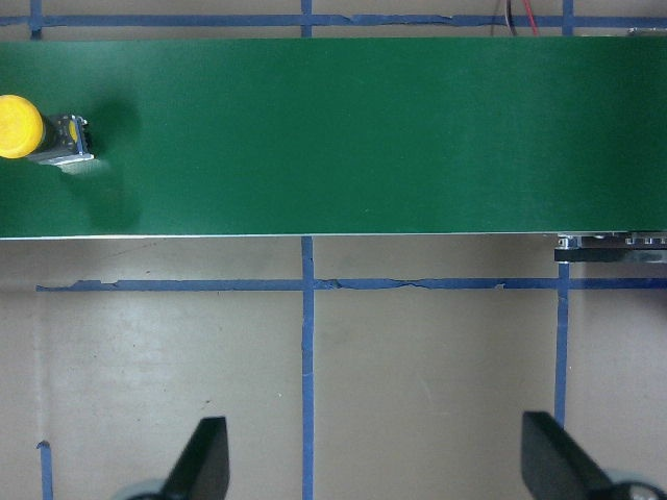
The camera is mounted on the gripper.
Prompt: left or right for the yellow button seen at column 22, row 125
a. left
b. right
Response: a.

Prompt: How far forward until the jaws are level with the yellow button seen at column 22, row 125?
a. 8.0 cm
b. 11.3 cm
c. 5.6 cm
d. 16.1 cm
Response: d.

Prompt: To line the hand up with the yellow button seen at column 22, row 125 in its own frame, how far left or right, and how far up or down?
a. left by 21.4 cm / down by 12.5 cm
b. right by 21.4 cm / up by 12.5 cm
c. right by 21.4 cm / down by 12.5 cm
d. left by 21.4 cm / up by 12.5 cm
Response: d.

